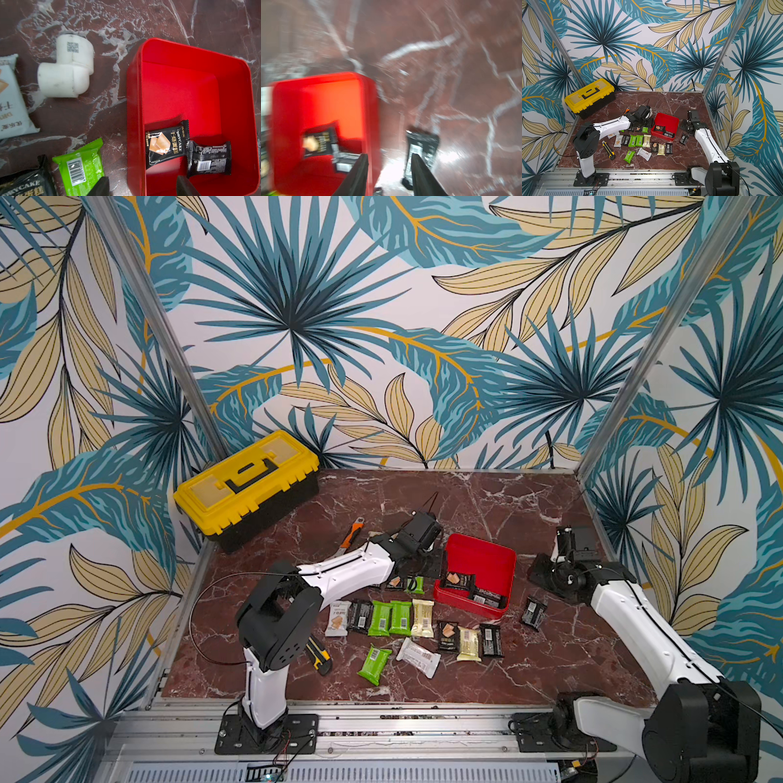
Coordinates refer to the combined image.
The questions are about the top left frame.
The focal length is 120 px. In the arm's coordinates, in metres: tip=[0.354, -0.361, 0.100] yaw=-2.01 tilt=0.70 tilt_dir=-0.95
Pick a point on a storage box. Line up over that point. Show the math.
Storage box: at (186, 86)
Spot straight below the gripper: (119, 157)
Error right in the image ≈ 0.113 m
Error up in the image ≈ 0.104 m
Image right, in the arm's axes = (cos(yaw), sin(yaw)) = (cos(-2.01), sin(-2.01)) = (-0.425, -0.905)
Image up, in the arm's axes = (-sin(yaw), cos(yaw)) = (0.905, -0.425)
Move = error right × image right + error up × image up = 0.113 × (-0.425, -0.905) + 0.104 × (0.905, -0.425) = (0.046, -0.146) m
Goal = tip + move = (0.354, -0.361) + (0.046, -0.146) = (0.400, -0.507) m
Length of the move = √(0.046² + (-0.146)²) = 0.153 m
Lined up before the move (within 0.02 m)? 0.153 ≥ 0.02, so no
